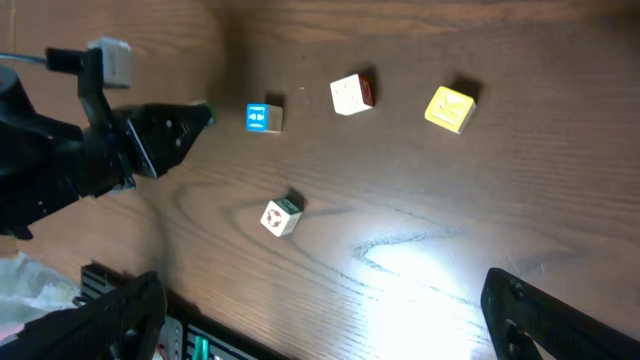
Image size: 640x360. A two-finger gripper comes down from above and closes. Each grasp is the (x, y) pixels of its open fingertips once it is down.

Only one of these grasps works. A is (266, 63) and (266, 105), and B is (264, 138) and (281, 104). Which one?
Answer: B

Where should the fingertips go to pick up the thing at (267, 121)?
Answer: [[265, 144], [275, 93]]

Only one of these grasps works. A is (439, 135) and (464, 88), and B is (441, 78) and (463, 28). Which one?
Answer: A

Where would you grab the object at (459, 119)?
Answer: [[425, 99], [481, 125]]

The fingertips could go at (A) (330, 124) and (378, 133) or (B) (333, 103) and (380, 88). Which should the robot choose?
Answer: B

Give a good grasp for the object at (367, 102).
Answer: [[338, 130], [380, 65]]

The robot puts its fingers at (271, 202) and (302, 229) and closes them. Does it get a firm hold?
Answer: Yes

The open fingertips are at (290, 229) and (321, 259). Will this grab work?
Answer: No

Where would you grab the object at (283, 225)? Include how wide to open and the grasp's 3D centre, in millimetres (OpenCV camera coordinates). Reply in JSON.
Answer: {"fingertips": [[265, 196], [303, 243]], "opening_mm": 74, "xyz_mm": [-38, 48, 384]}

